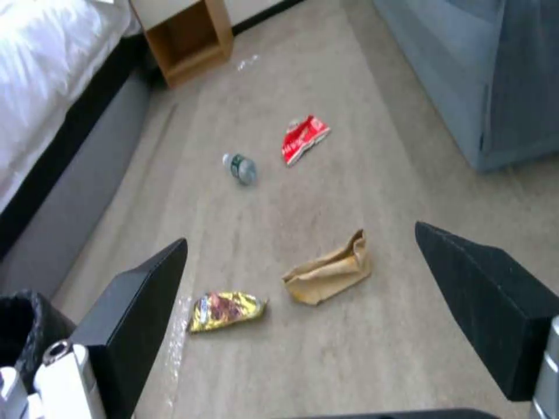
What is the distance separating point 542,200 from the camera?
545 millimetres

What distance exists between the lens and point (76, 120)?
3.743 ft

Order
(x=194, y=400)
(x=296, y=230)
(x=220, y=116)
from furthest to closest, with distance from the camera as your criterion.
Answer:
(x=220, y=116)
(x=296, y=230)
(x=194, y=400)

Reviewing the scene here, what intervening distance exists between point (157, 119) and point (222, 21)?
59.1 centimetres

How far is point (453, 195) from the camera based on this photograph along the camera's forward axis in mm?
624

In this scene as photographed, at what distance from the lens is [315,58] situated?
1.267 meters

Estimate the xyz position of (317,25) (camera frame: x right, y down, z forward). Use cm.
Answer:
(19.4, -70.3, 148.1)

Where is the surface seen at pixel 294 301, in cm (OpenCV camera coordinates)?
(3.1, 15.2, 61.7)

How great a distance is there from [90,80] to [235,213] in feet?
2.861

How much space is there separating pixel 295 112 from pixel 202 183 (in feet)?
1.279

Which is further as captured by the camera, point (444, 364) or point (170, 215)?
point (170, 215)

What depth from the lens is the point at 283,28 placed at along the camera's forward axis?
5.398 feet

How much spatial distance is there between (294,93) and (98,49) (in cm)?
87.8

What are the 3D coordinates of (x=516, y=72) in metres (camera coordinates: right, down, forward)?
(0.364, -0.155, 0.440)

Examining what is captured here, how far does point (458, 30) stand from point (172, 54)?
66.70 inches

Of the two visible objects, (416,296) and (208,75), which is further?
(208,75)

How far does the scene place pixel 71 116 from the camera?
112.5cm

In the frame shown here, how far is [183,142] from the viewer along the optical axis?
1271mm

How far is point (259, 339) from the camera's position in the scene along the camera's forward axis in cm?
59.5

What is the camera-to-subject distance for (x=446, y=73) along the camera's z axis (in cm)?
63.2

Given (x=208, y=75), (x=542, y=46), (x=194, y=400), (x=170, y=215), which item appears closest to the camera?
(x=542, y=46)

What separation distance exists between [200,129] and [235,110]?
16.9 centimetres

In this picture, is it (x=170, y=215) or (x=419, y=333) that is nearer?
(x=419, y=333)
